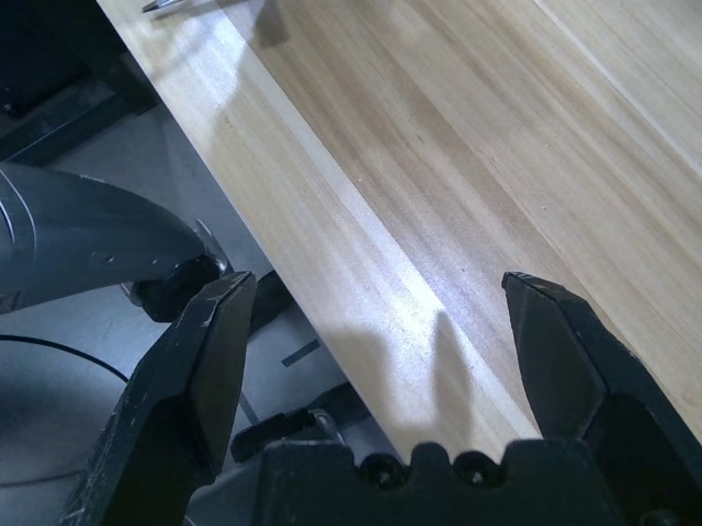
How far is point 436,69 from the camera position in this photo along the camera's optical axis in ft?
0.711

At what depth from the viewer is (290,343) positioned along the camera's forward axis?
75.7 cm

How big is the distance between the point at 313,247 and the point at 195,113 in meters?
0.092

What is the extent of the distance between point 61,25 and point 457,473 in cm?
81.4

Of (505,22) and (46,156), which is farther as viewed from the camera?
(46,156)

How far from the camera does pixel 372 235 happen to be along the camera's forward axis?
0.650ft

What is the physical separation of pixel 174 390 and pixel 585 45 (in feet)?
0.790

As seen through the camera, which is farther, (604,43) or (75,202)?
(75,202)

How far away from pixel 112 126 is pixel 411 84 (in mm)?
852

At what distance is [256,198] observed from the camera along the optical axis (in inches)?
8.04

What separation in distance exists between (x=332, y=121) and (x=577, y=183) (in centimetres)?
11.8

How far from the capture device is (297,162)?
0.682 feet

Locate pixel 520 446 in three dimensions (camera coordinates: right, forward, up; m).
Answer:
(0.024, 0.061, -0.026)

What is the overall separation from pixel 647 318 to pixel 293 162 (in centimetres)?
17.1

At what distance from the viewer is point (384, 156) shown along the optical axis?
0.207m

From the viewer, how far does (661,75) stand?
209mm

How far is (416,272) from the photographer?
0.193 meters

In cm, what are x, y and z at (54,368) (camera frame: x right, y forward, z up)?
(-56.1, 81.8, -20.5)

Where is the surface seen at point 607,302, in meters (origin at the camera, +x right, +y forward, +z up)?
(0.111, 0.187, -0.018)

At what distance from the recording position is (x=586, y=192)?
0.198 m

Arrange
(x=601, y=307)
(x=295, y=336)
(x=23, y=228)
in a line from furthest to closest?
1. (x=295, y=336)
2. (x=23, y=228)
3. (x=601, y=307)

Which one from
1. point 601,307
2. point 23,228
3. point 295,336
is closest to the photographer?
point 601,307

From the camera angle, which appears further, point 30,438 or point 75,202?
point 30,438
